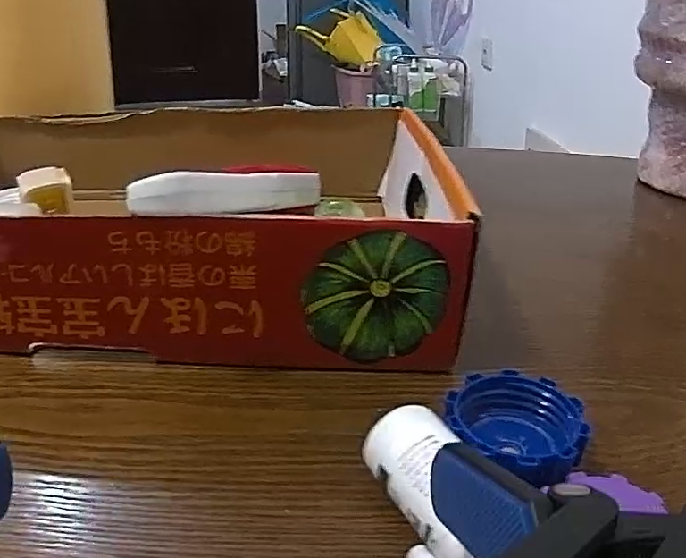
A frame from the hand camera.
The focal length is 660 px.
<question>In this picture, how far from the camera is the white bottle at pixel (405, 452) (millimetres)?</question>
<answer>I'd say 199 millimetres.</answer>
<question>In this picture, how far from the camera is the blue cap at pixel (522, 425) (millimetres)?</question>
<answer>I'd say 231 millimetres.</answer>
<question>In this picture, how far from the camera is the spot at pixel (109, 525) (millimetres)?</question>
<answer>I'd say 192 millimetres.</answer>
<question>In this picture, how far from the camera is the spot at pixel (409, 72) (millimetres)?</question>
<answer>I'd say 1886 millimetres.</answer>
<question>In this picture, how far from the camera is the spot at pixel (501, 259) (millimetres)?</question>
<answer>I'd say 402 millimetres.</answer>
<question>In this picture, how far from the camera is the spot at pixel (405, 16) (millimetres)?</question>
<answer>I'd say 2838 millimetres.</answer>
